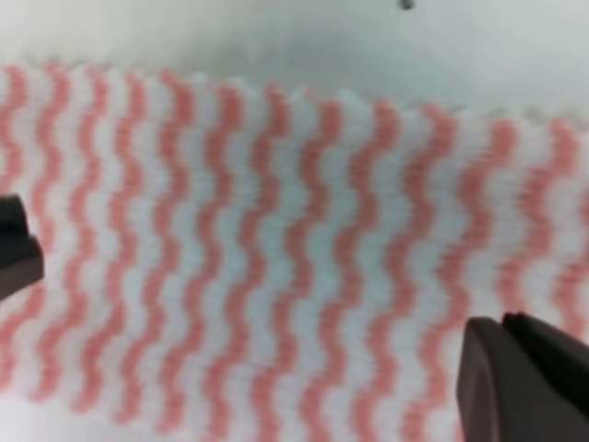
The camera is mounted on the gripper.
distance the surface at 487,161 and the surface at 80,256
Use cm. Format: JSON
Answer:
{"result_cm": 12.5}
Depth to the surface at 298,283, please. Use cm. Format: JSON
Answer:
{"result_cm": 16.4}
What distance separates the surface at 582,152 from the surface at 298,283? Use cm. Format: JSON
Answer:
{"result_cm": 8.3}
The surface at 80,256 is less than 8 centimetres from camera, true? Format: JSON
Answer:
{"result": false}
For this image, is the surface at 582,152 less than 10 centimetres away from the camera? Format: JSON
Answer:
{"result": false}
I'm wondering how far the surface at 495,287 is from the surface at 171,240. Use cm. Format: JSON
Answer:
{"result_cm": 9.4}
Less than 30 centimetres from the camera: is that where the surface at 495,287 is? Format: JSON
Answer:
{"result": true}
